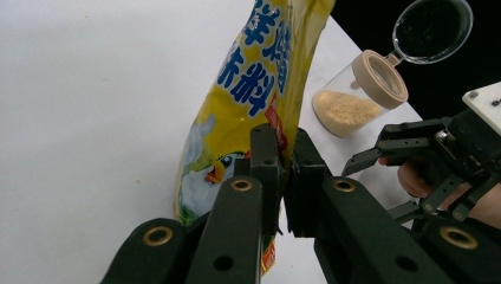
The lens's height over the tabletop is 199 mm.
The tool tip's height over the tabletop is 121 mm.
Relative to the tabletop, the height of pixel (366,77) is 86 mm.
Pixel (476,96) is 156 mm above the tabletop.
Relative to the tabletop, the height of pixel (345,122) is 28 mm.
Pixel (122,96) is 0 mm above the tabletop.
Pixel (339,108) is 34 mm above the tabletop.
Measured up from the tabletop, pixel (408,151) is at 88 mm.
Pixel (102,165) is 0 mm above the tabletop.
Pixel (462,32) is 165 mm above the tabletop.
